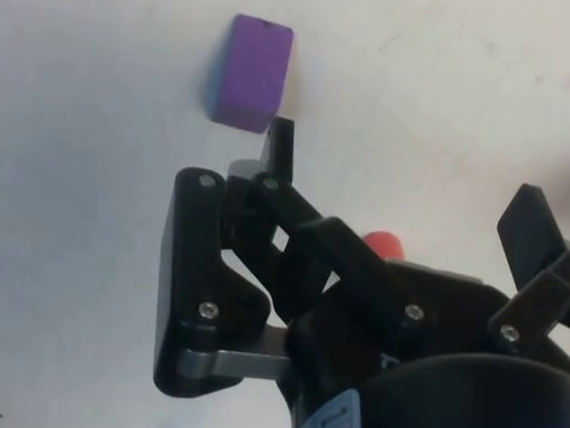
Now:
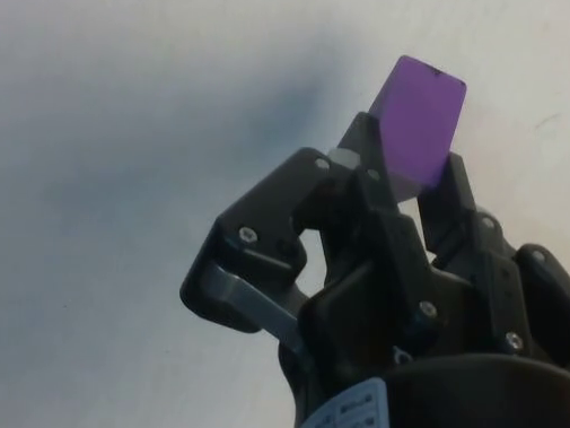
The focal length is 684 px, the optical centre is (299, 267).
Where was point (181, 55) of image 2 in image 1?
[26, 32]
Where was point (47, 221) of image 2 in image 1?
out of view
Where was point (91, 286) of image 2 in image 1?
[11, 250]
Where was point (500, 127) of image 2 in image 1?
[342, 57]
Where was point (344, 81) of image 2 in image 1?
[184, 34]
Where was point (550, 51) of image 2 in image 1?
out of view
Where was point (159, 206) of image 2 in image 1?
[49, 171]
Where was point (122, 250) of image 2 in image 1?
[28, 215]
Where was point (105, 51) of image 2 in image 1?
out of view
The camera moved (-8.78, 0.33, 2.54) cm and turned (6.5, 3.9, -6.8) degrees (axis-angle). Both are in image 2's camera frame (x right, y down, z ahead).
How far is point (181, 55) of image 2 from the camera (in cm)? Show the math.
In image 1: (26, 32)
Lens distortion: small
Corrected for the turn = (26, 32) rotated by (-6.5, -3.9, 6.8) degrees = (7, 78)
Shift in x = 7 - 181 = -174 px
Pixels from centre = 7 - 299 = -292 px
Depth = (focal length * move right - pixels from centre * move ahead) / shift = (684 * (-8.78) - (-292) * 2.54) / (-174) = (-6005.52 - (-741.68)) / (-174) = -5263.84 / (-174) = 30.3 cm
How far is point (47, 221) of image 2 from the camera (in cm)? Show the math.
In image 1: out of view, so can't triangulate
Estimated depth ~ 35.6 cm
